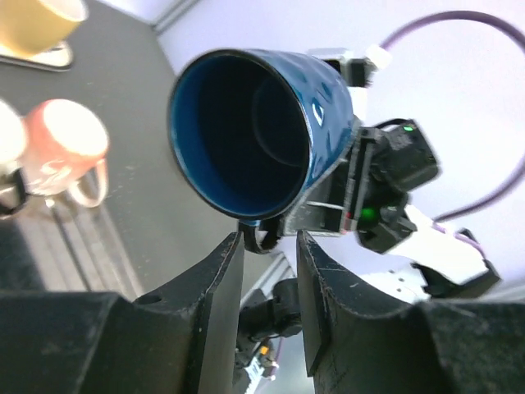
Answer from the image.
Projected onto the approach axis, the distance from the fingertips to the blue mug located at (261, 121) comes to 10.1 cm.
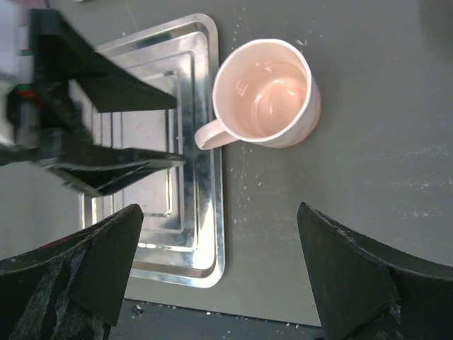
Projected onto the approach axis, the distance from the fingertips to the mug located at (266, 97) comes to 18.6 cm.
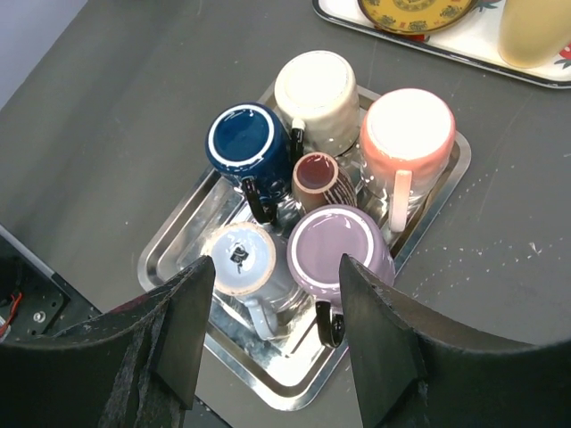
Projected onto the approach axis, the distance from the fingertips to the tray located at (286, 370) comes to 2.9 cm.
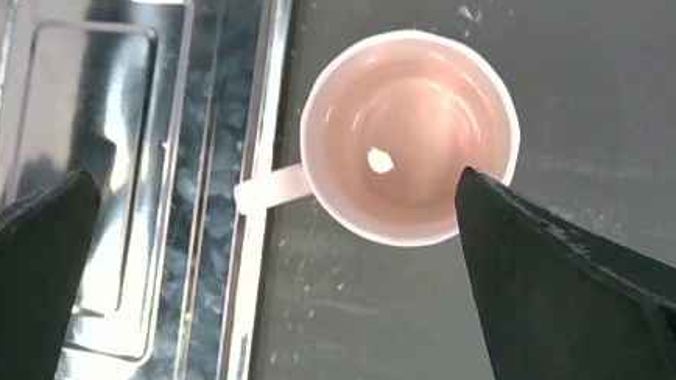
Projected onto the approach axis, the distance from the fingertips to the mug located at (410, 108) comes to 13.0 cm.
